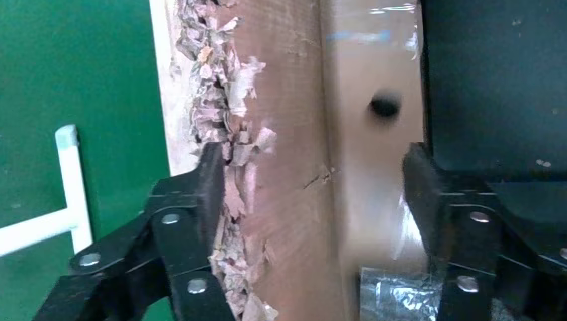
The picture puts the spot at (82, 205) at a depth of 447 mm.
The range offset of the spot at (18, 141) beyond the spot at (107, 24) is 69 mm.
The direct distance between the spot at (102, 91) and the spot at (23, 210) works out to 179 mm.
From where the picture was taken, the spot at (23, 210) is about 480 mm away.
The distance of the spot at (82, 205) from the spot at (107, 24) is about 183 mm.
